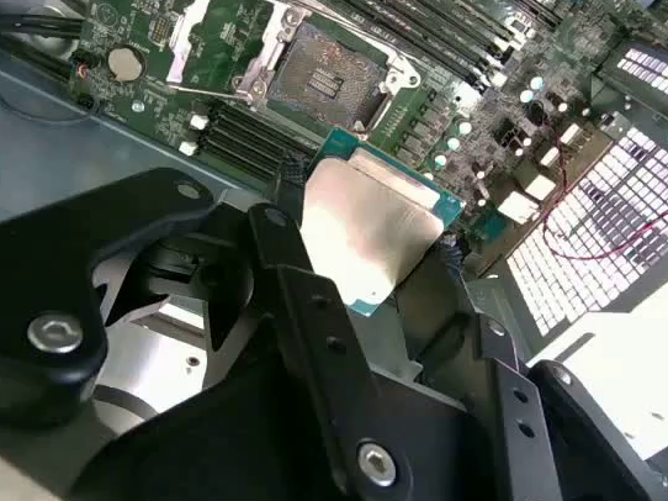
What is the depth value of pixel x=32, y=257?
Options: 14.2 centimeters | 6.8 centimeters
6.8 centimeters

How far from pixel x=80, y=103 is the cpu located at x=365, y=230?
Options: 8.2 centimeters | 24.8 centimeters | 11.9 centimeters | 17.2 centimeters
24.8 centimeters

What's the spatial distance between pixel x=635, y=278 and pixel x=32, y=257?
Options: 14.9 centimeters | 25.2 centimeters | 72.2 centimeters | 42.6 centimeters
25.2 centimeters

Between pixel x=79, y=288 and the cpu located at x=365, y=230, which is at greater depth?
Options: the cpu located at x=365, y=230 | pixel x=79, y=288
the cpu located at x=365, y=230

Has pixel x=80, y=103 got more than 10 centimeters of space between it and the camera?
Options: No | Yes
Yes

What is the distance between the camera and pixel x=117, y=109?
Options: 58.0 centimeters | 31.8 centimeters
31.8 centimeters

